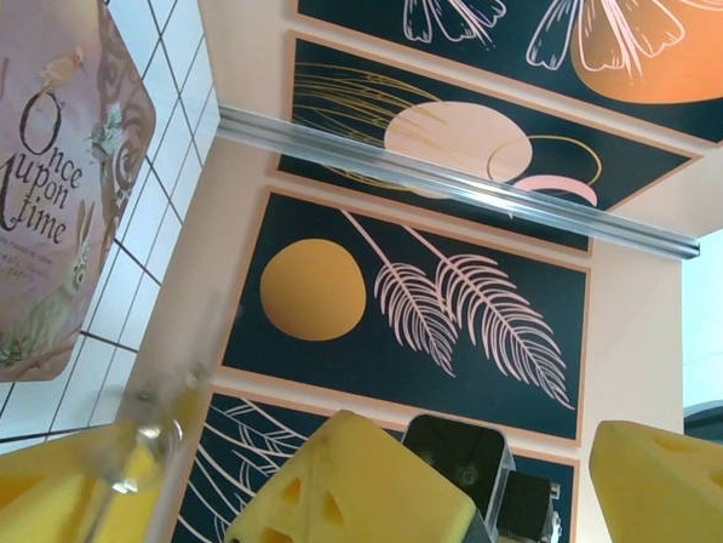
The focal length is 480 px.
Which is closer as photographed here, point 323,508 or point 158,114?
point 323,508

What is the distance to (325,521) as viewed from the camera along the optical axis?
9.6 centimetres

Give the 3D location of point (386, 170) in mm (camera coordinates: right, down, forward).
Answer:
(47, -184, 874)

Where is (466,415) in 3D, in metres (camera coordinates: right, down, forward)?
(0.177, 0.241, 0.800)

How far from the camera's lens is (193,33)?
0.577 metres

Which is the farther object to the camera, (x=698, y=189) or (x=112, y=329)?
(x=698, y=189)

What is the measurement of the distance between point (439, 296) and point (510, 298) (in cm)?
13.6

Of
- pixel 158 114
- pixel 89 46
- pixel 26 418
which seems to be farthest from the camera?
pixel 158 114

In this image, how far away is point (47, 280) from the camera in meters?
0.237

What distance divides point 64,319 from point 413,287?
2.075 ft

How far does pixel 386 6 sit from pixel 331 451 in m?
0.586

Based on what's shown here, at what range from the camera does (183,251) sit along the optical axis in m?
0.773

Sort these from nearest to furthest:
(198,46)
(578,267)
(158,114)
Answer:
(158,114)
(198,46)
(578,267)

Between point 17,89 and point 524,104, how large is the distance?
638 millimetres

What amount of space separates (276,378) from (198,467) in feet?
0.554

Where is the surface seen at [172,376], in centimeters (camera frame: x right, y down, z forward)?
(-28.8, 16.0, 73.5)

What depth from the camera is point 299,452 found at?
10.2cm

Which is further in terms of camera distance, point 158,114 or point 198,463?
point 198,463

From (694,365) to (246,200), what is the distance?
1.843 meters

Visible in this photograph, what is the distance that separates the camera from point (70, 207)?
240 millimetres

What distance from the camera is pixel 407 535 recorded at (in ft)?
0.306

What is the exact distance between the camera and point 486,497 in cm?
17.1

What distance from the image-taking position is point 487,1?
529mm
